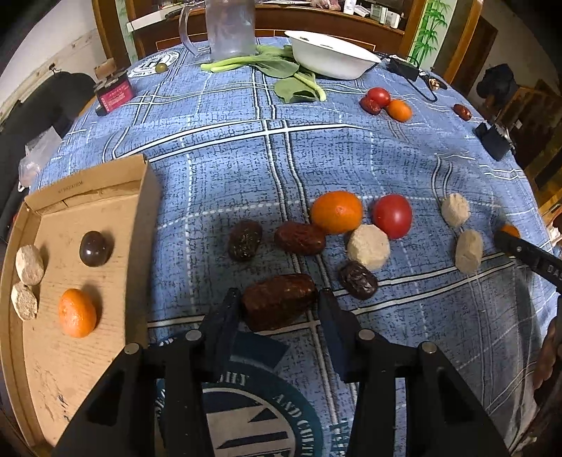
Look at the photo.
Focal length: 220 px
Of the surface at column 313, row 186 and the surface at column 342, row 405, which lies nearer to the camera?
(A) the surface at column 342, row 405
(B) the surface at column 313, row 186
Answer: (A) the surface at column 342, row 405
I want the one farther from the camera, the surface at column 345, row 294 or the surface at column 263, row 79.
(A) the surface at column 263, row 79
(B) the surface at column 345, row 294
Answer: (A) the surface at column 263, row 79
Estimate the real-world distance between the surface at column 263, row 79 and the surface at column 313, row 186.
(A) 13 cm
(B) 20 cm
Answer: (B) 20 cm
Less than 29 cm from the camera: is that where the surface at column 209, row 142 is?
(A) No
(B) Yes
Answer: (B) Yes
If I drew a straight line from the surface at column 328, row 204 to the surface at column 342, row 405, how long would it be?
(A) 18 cm
(B) 9 cm
(C) 13 cm
Answer: (C) 13 cm
